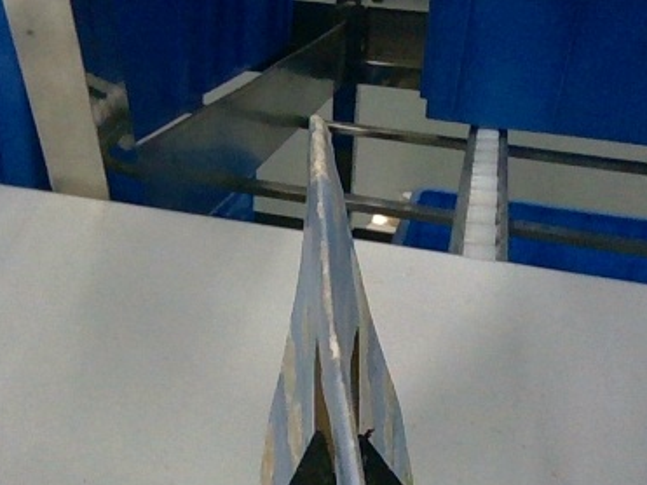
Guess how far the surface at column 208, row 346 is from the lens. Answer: about 30.7 cm
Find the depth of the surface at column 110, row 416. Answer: about 27.4 cm
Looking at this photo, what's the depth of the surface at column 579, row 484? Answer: about 25.6 cm
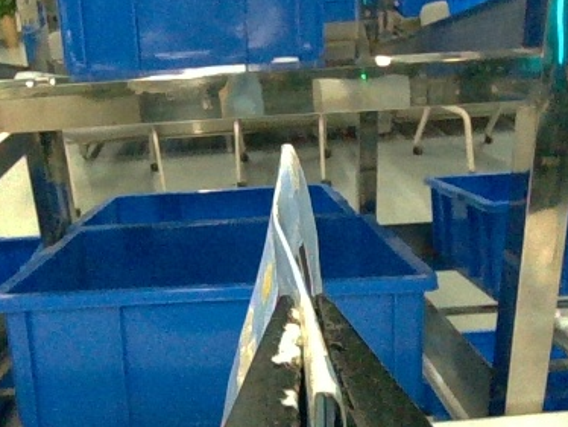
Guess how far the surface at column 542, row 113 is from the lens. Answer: about 50.1 cm
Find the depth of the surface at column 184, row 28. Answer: about 75.0 cm
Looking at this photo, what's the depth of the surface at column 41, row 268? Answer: about 76.4 cm
